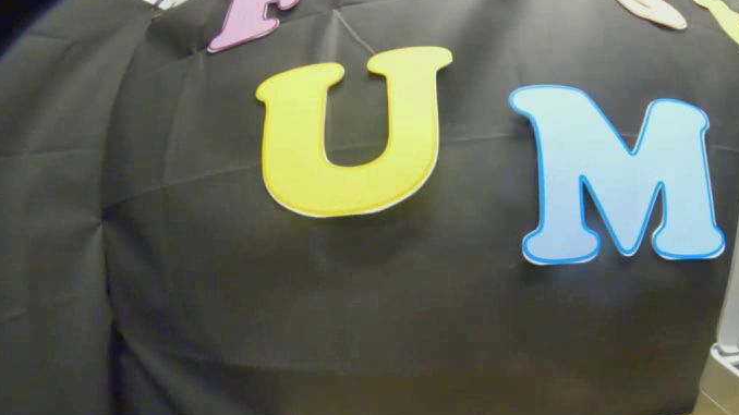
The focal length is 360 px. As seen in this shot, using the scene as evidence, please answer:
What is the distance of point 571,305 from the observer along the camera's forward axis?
1.407ft

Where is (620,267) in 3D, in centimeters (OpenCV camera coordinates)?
(37.3, 8.2, 41.8)

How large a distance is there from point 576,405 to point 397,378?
1.028 ft

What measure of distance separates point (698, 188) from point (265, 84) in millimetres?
781

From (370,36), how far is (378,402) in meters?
0.747

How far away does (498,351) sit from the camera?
1.490 feet

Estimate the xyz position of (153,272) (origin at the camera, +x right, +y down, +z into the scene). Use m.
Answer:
(-0.481, 0.124, 0.652)

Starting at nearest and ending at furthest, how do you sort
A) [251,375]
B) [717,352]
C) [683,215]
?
[717,352], [683,215], [251,375]

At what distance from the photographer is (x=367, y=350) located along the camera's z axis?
510 millimetres

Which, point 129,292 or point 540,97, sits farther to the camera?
point 129,292

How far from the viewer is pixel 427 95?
534 mm

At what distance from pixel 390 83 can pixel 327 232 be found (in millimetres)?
298

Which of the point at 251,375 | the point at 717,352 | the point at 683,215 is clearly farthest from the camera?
the point at 251,375

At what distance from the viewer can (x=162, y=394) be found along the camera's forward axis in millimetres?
627

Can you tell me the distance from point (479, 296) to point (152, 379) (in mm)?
792

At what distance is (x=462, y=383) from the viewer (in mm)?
466

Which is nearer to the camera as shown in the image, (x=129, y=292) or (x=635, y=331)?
(x=635, y=331)

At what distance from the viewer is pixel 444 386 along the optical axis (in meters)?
0.474

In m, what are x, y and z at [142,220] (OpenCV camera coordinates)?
(-0.515, -0.005, 0.673)

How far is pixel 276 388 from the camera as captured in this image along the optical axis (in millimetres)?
555

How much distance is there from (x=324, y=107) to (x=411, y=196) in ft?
0.771

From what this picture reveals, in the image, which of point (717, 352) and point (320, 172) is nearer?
point (717, 352)

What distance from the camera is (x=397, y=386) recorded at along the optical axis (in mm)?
497
